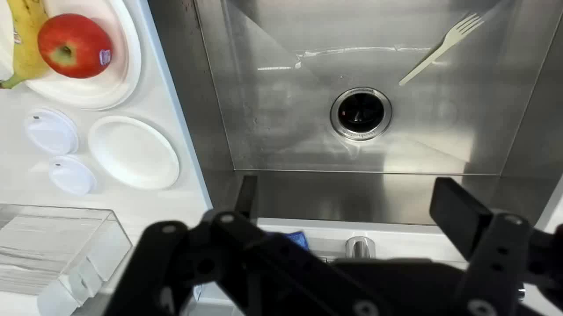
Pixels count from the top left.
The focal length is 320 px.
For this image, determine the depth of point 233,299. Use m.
0.11
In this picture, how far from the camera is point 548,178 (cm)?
52
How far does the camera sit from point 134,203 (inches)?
25
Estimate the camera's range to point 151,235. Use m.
0.10
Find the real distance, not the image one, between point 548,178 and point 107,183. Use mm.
757
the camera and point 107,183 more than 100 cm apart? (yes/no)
no
